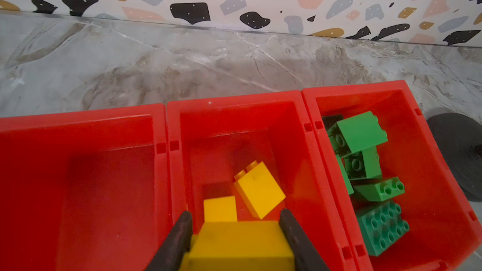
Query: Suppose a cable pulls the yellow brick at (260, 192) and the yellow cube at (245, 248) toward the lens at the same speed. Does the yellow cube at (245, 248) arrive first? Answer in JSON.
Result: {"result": "yes"}
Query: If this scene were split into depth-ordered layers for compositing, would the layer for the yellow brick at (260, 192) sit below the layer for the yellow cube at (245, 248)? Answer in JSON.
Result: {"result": "yes"}
